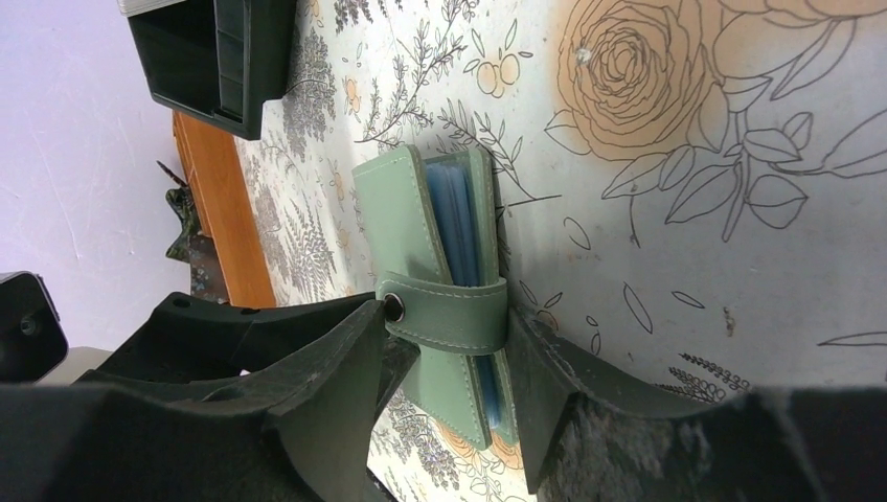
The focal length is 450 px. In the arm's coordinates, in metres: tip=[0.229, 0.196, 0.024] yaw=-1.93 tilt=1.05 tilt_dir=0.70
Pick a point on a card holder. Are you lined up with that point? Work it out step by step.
Card holder: at (454, 314)
Spot straight below the gripper: (445, 311)
Offset right in the picture ≈ 0.006 m
Offset up in the picture ≈ 0.003 m
Picture right, in the arm's axes = (cos(yaw), sin(yaw)) = (cos(-1.93), sin(-1.93)) = (-0.352, -0.936)
Picture up, in the arm's axes = (-sin(yaw), cos(yaw)) = (0.936, -0.352)
Move = offset right × picture right + offset up × picture up = 0.006 × (-0.352, -0.936) + 0.003 × (0.936, -0.352) = (0.001, -0.007) m
New position = tip + move = (0.229, 0.196) + (0.001, -0.007) = (0.230, 0.189) m
Length of the move = √(0.001² + (-0.007)²) = 0.007 m
Lined up (within 0.02 m)? 0.007 < 0.02, so yes
